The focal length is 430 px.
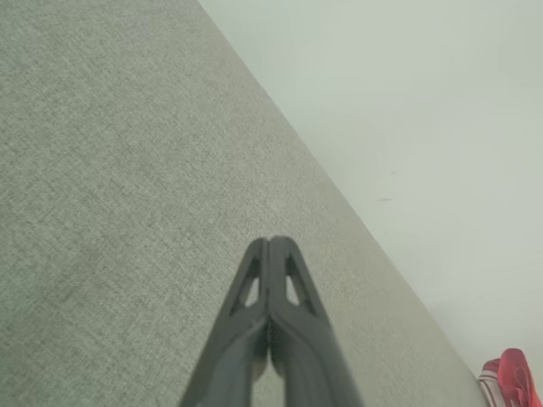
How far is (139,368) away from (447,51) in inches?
21.50

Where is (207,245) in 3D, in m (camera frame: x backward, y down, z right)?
(-0.258, 0.026, -0.039)

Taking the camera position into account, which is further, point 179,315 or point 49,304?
point 179,315

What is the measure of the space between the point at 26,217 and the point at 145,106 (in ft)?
0.405

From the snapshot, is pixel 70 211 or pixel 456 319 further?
pixel 456 319

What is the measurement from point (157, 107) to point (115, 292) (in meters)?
0.141

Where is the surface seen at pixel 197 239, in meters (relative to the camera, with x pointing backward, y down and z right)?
(-0.253, 0.021, -0.044)

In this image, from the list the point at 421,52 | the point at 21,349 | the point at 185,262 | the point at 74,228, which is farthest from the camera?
the point at 421,52

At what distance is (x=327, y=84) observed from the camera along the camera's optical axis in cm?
60.3

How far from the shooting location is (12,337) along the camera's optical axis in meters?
0.147

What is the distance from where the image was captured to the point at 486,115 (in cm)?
59.3

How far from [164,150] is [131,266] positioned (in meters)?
0.091

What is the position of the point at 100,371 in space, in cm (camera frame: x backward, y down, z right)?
(-16.6, 6.8, -6.9)

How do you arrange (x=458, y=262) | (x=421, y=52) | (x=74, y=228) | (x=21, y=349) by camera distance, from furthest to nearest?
(x=458, y=262) → (x=421, y=52) → (x=74, y=228) → (x=21, y=349)

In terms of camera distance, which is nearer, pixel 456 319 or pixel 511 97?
pixel 511 97

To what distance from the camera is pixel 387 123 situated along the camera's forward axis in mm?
617

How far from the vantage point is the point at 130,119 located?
25.7cm

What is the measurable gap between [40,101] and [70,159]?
0.033 meters

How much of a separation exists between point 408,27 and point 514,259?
0.398 metres

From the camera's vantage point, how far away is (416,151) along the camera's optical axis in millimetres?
628

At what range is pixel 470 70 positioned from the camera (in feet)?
1.869

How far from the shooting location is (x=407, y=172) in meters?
0.643

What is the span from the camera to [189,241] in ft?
0.809
